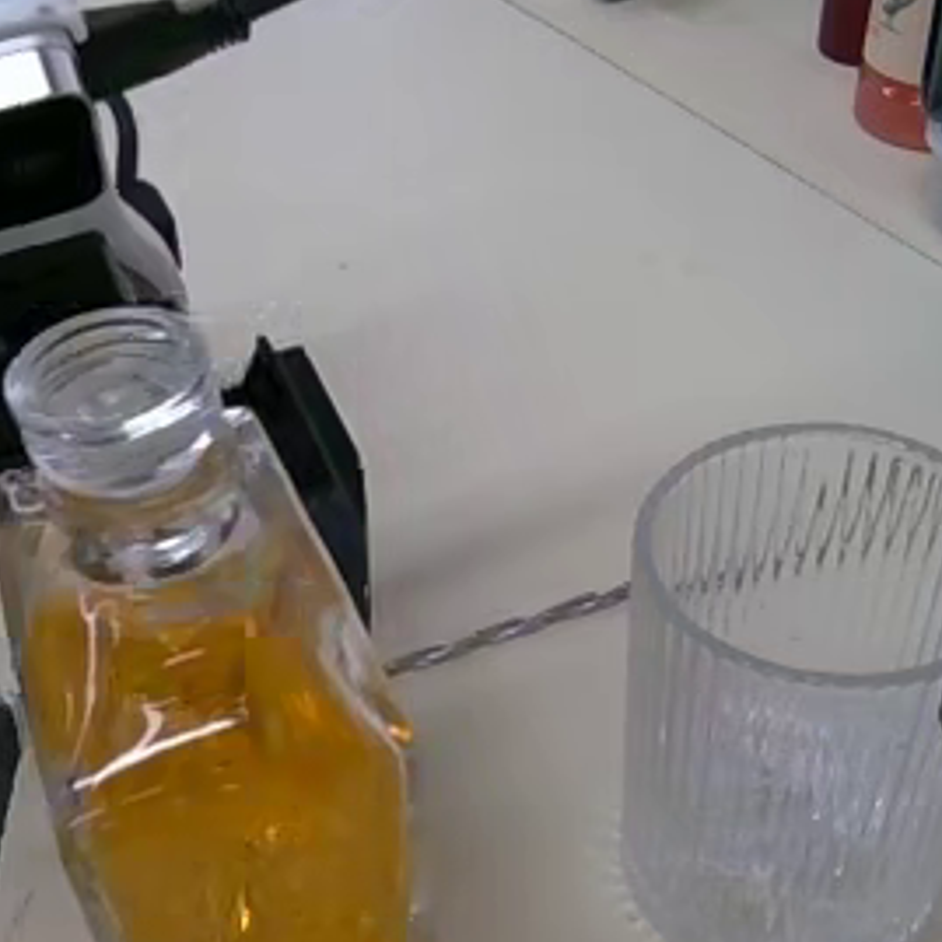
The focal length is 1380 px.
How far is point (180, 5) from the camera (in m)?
0.29
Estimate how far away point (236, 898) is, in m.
0.21
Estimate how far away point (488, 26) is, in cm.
62.4
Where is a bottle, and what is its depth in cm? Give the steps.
Position in the image: (222, 740)
Edge pixels: (47, 796), (381, 670)
Span in pixels = √((381 − 47)² + (796 − 670)²) = 357 px
Actual span ≈ 5.1 cm
Distance = focal length × actual span ÷ span in pixels = 1380 × 5.1 ÷ 357 = 19.7 cm
